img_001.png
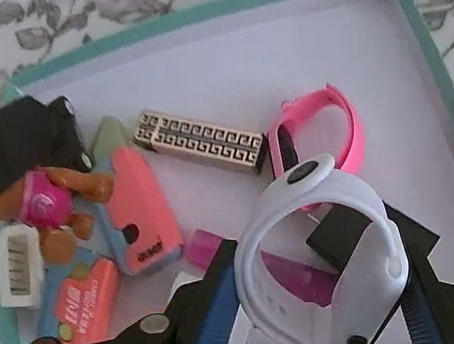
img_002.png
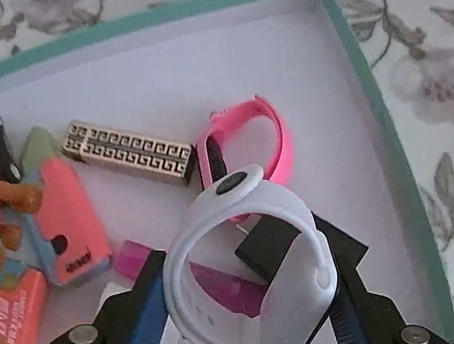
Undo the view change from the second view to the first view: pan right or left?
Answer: Right.
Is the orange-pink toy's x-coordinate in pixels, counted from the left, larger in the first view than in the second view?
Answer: Yes.
